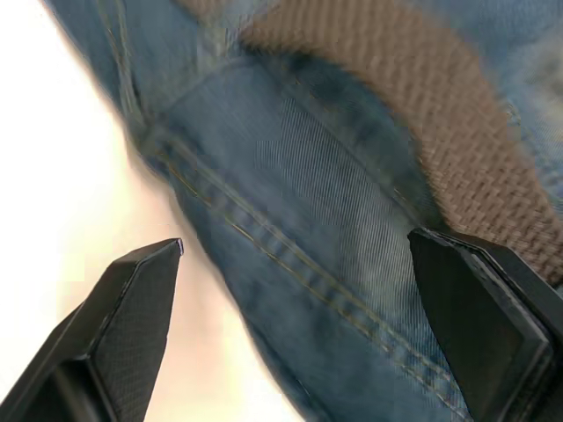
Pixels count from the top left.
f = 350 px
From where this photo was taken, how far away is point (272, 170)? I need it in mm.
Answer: roughly 132 millimetres
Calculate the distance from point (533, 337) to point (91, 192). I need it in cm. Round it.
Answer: roughly 15 centimetres
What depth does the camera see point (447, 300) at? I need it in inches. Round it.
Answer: roughly 3 inches
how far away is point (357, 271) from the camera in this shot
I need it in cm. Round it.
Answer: roughly 13 centimetres
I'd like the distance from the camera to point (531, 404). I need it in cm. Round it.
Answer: roughly 6 centimetres
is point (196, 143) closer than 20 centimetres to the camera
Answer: yep
